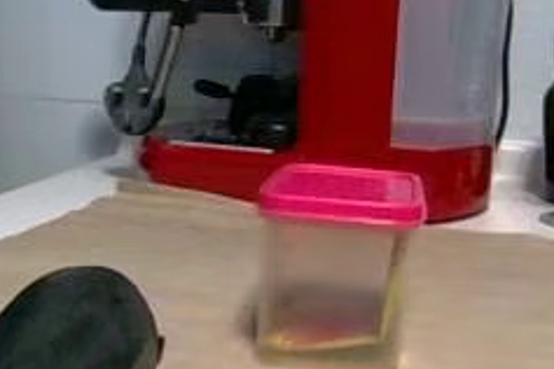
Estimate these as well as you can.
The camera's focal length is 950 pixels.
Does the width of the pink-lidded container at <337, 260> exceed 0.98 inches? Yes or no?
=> yes
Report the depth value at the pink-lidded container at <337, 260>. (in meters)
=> approximately 0.362 meters
